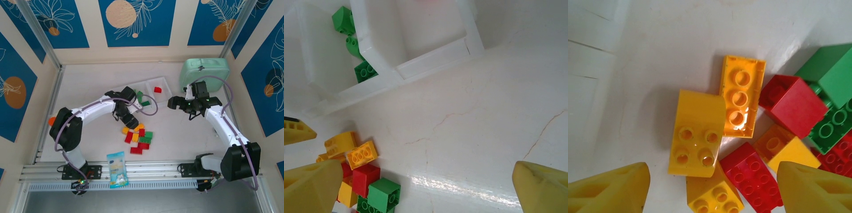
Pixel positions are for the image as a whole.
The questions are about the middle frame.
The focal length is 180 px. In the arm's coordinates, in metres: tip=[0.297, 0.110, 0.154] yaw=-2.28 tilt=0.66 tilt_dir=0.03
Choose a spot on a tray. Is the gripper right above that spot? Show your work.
Tray: at (430, 58)
Going straight down, the gripper lands at: (479, 134)
Error right in the image ≈ -0.048 m
Error up in the image ≈ 0.090 m
Image right, in the arm's axes = (cos(yaw), sin(yaw)) = (cos(-2.28), sin(-2.28)) = (-0.651, -0.759)
Image up, in the arm's axes = (-sin(yaw), cos(yaw)) = (0.759, -0.651)
Move = error right × image right + error up × image up = -0.048 × (-0.651, -0.759) + 0.090 × (0.759, -0.651) = (0.100, -0.022) m
Goal = tip + move = (0.297, 0.110) + (0.100, -0.022) = (0.397, 0.088) m
Distance to move = √(0.100² + (-0.022)²) = 0.102 m
Lined up (within 0.02 m)? 0.102 ≥ 0.02, so no
